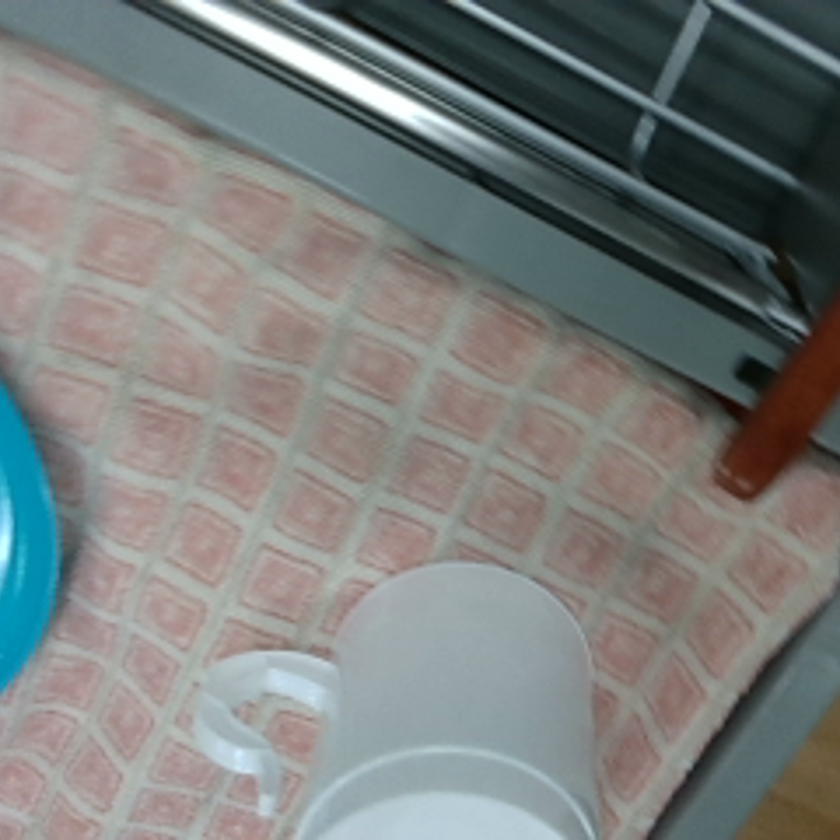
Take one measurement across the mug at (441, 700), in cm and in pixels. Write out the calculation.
Actual size ≈ 9.4 cm
Edges: (201, 700), (589, 700)
Size in the image = 589 − 201 = 388 px
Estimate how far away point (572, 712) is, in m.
0.255
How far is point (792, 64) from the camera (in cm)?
29.3
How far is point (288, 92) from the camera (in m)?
0.214
